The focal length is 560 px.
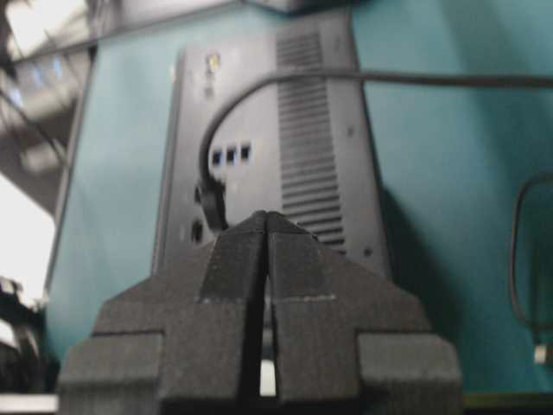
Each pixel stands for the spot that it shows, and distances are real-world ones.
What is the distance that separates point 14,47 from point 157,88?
0.977 feet

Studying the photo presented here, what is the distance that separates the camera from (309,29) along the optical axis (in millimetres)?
364

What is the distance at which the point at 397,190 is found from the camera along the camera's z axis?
506 mm

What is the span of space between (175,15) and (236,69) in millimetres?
447

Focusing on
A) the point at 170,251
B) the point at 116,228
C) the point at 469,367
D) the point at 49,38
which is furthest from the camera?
the point at 49,38

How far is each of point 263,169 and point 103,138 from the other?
1.320 feet

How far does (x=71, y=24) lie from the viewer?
2.689 ft

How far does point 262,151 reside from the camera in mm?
315

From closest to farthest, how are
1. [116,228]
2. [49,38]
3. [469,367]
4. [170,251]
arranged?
[170,251] < [469,367] < [116,228] < [49,38]

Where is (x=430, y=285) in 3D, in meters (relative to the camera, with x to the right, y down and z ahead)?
(0.125, 0.055, 0.447)

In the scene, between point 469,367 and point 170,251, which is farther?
point 469,367

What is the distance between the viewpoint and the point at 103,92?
70.5 centimetres

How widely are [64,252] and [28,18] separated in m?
0.476

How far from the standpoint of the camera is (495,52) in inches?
22.39

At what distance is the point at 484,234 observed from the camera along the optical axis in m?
0.458

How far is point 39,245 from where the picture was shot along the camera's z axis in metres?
0.586

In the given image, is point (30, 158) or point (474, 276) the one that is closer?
point (474, 276)

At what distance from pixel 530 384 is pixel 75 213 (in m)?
0.457

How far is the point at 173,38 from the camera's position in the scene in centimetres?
73.0

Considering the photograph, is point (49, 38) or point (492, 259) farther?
point (49, 38)

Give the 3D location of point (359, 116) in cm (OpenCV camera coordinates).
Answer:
(4.7, -5.5, 31.0)

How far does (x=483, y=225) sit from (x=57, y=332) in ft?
1.270

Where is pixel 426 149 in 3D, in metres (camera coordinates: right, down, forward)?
(0.142, -0.062, 0.522)
